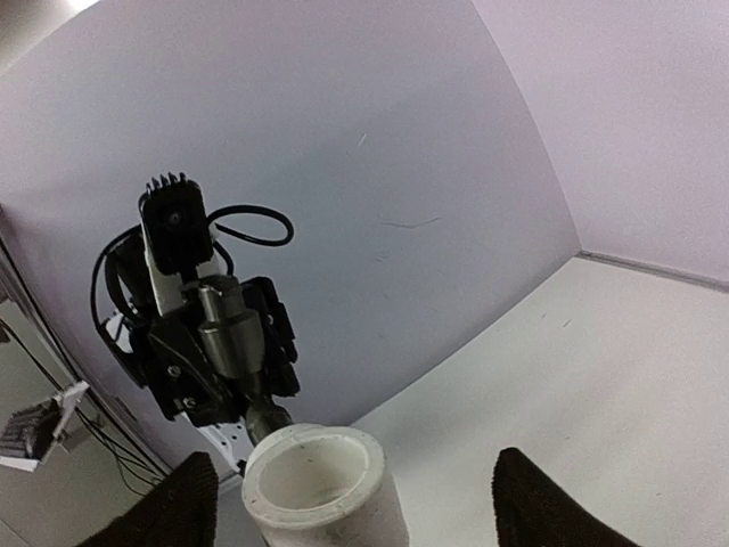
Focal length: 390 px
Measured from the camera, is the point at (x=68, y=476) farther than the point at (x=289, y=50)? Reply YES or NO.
YES
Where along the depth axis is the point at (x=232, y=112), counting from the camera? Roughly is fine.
~60cm
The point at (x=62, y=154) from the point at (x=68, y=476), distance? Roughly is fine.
~88cm
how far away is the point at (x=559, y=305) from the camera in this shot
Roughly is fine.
~71cm
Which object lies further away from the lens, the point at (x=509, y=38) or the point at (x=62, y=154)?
The point at (x=509, y=38)
